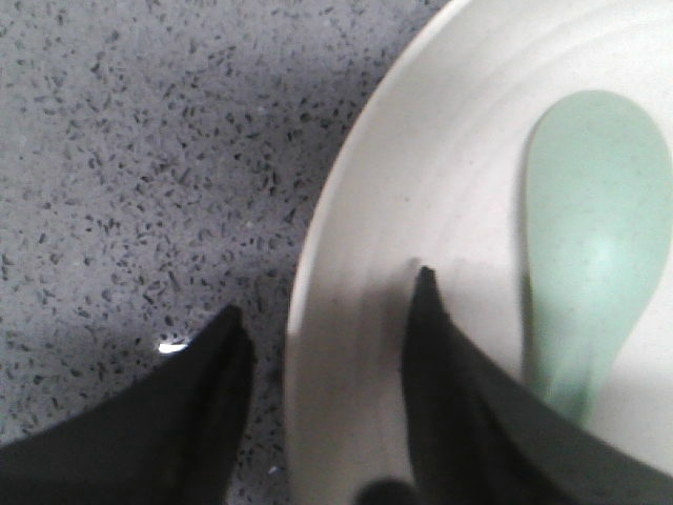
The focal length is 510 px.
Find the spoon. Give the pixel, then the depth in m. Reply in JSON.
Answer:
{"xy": [594, 233], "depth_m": 0.128}

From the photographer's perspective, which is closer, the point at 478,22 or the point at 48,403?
the point at 478,22

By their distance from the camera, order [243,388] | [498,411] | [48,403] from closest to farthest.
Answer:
[498,411] < [243,388] < [48,403]

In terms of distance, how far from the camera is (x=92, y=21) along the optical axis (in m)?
0.14

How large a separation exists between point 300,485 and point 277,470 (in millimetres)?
19

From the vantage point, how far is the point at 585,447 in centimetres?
7.1

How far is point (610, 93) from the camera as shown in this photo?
0.13 m

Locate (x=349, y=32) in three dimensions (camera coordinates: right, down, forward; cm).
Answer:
(0.3, -5.3, 13.9)

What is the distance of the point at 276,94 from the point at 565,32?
0.238 ft

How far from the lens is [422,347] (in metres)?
0.11

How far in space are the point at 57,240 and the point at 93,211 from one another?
12 mm

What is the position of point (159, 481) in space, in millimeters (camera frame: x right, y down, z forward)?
(-23, 33, 67)

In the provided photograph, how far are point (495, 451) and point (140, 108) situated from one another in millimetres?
117

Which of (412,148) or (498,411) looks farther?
(412,148)

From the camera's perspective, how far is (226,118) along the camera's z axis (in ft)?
0.45

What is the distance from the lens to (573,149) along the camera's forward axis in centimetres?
13.0

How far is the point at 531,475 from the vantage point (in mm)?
67

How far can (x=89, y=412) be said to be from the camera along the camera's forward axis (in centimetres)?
7.6
